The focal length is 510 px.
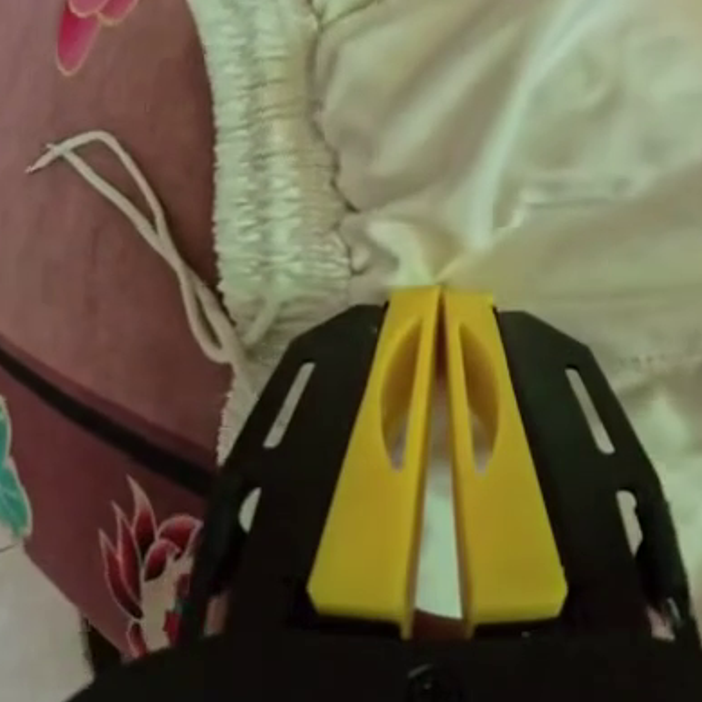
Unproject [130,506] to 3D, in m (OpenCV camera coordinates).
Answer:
(-0.125, 0.087, 0.269)

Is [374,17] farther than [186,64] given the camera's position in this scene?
No

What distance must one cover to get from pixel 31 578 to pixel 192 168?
1.713m

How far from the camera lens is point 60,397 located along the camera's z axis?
30.5 centimetres

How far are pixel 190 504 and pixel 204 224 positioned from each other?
132 mm

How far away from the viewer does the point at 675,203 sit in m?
0.112

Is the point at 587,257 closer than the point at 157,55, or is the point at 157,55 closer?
the point at 587,257

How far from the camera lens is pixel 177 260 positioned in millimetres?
225

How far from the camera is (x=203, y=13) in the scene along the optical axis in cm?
17.8

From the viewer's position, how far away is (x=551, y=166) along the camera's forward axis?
0.130 meters

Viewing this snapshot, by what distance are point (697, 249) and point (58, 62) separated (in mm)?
427

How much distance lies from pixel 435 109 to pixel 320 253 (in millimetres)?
59

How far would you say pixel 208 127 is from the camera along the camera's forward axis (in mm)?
222

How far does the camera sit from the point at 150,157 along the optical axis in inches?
9.67

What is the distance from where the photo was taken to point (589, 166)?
0.124m

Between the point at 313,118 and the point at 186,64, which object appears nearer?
the point at 313,118

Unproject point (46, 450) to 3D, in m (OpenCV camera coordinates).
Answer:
(-0.215, 0.072, 0.326)

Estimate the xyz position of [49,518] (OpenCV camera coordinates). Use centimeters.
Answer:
(-22.6, 12.6, 33.7)

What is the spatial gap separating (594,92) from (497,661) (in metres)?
0.134

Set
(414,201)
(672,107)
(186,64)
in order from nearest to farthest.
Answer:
(672,107)
(414,201)
(186,64)

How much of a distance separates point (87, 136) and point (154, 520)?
0.744ft

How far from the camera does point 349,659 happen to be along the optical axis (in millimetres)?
54

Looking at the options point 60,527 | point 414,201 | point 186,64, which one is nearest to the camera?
point 414,201
